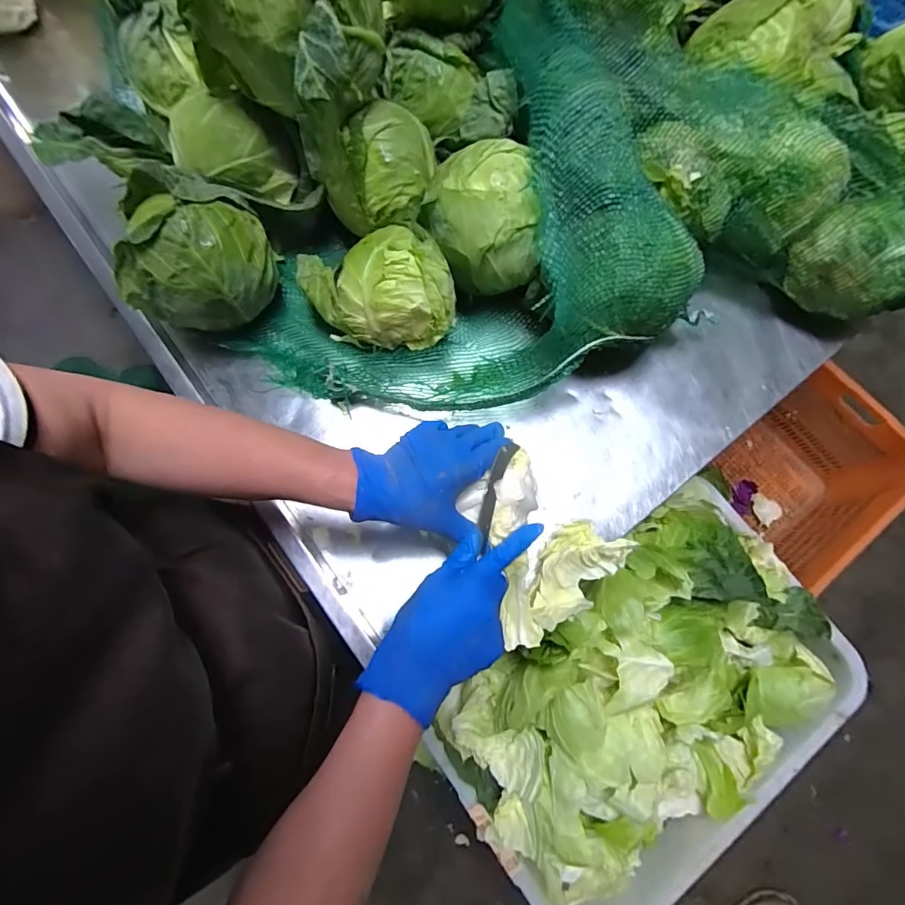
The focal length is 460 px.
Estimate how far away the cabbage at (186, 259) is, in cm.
50.9
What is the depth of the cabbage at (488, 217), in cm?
52.6
